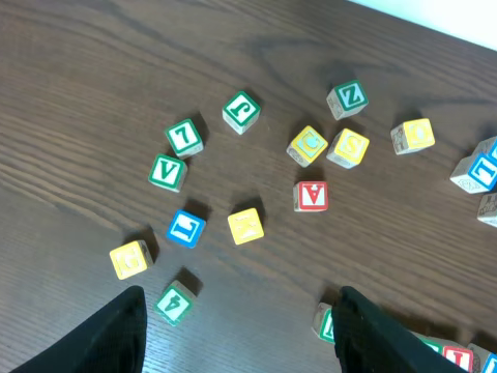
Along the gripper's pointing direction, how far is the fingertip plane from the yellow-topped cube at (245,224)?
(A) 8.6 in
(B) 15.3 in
A
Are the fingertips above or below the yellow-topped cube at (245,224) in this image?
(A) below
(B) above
A
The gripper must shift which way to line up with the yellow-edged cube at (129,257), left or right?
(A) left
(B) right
A
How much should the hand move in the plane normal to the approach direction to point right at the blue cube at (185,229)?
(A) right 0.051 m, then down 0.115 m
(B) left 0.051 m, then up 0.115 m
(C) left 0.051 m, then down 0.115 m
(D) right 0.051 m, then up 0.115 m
C
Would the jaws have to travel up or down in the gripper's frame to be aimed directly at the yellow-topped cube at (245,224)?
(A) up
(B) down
B
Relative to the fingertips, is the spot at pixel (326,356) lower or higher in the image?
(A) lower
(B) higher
A
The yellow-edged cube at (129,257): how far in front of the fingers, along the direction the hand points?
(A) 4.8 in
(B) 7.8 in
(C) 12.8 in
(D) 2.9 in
B
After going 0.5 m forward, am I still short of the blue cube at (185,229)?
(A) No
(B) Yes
A
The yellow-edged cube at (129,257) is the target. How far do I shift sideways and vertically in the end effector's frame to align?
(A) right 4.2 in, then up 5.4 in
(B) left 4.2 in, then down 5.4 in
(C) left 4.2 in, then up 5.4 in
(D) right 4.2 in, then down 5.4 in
B
